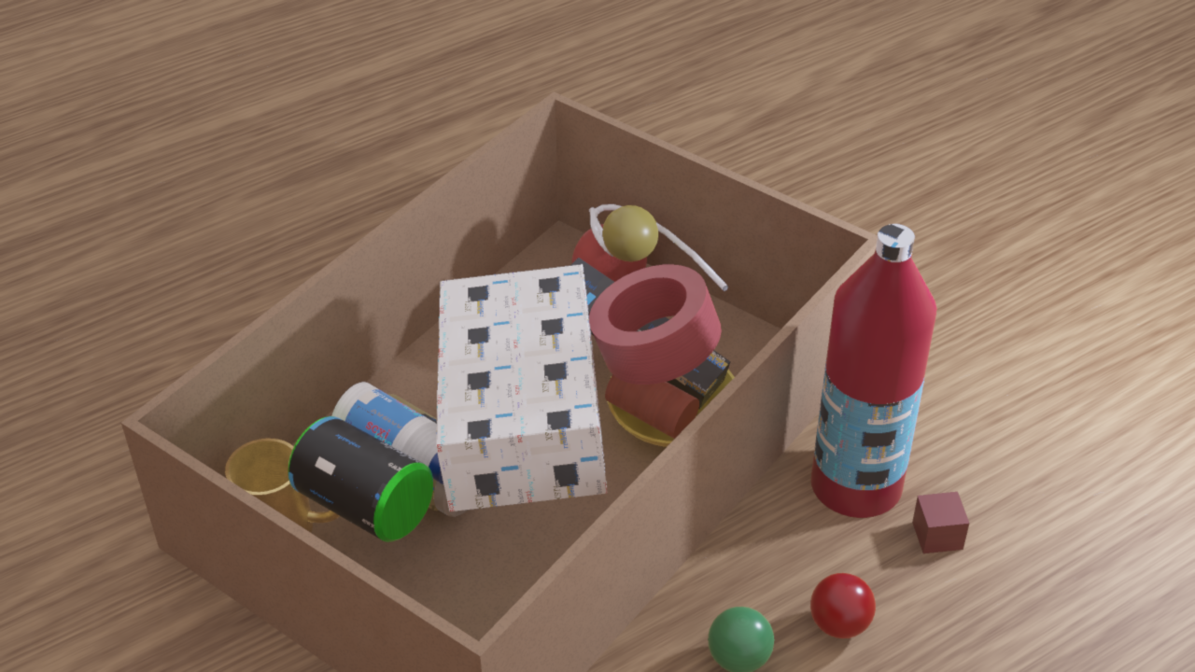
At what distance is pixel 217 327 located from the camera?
5.699ft

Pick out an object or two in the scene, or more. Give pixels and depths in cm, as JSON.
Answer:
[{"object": "cylinder", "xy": [654, 404], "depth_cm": 156.1}]

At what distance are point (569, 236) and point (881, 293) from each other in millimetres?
539

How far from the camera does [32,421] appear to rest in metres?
1.64

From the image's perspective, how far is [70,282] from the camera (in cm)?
178.9

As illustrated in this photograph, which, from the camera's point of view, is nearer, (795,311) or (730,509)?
(730,509)

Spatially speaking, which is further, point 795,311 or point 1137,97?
point 1137,97

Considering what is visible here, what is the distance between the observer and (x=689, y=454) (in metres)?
1.40

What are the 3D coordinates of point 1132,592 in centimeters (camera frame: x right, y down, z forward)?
(48.3, 23.1, 148.2)

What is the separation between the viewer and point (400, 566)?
4.933 feet

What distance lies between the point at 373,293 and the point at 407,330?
9.0 centimetres

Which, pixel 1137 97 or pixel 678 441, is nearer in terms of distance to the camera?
pixel 678 441

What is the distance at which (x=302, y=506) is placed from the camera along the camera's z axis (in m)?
1.50

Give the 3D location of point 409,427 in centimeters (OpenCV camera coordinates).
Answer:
(-16.7, 8.2, 145.9)

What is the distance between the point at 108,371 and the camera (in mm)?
1691

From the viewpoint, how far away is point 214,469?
1.53 meters

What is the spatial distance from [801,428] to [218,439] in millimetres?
560

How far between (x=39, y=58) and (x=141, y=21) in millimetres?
141
